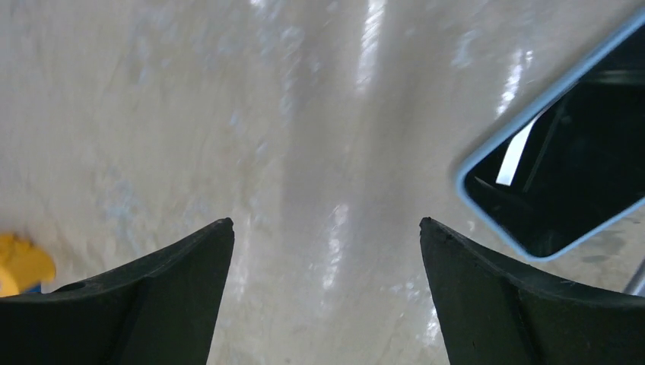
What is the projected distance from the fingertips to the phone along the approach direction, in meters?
Close to 0.039 metres.
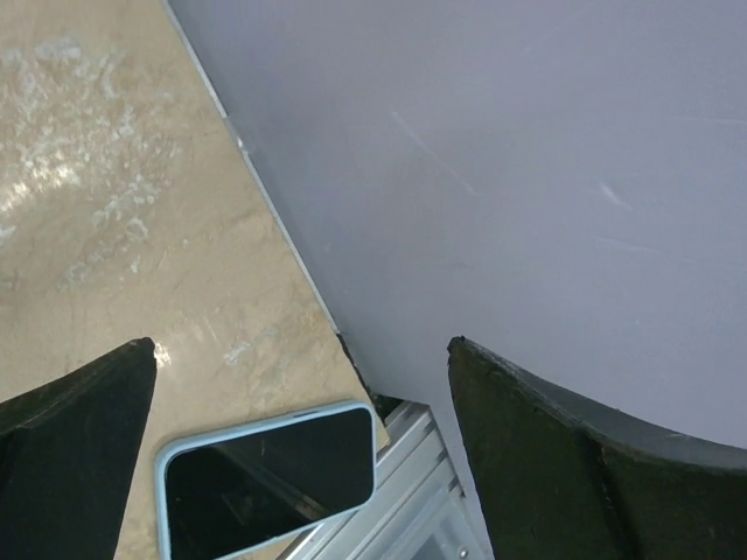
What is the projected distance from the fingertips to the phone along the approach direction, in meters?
Close to 0.043 metres.
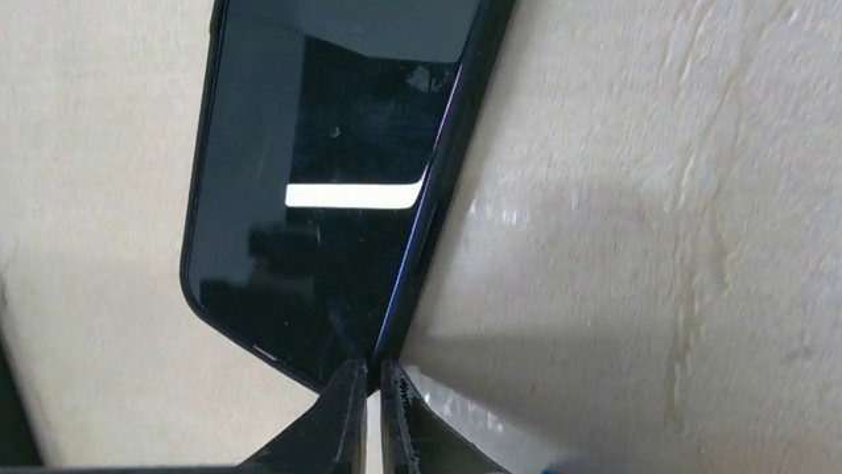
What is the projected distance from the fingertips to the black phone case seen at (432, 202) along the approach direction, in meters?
Close to 0.027 metres.
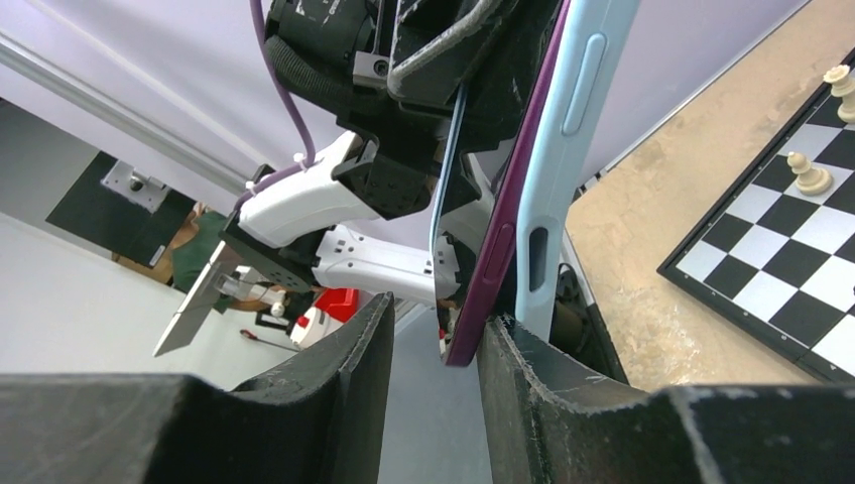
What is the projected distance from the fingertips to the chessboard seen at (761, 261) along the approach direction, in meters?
Close to 0.171 metres.
